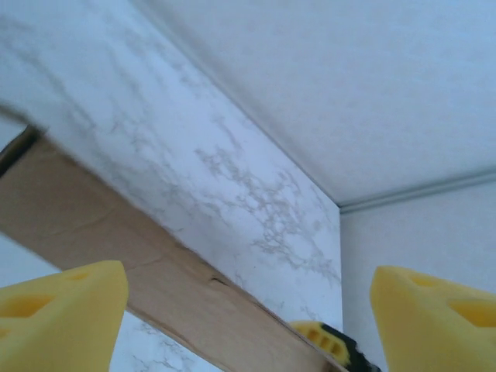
How deep is the plain brown cardboard paper box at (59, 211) relative to the fingertips, in the gripper's pointing direction?

6.4 cm

Horizontal alignment with the plain brown cardboard paper box requires moving which way, left or right?

left

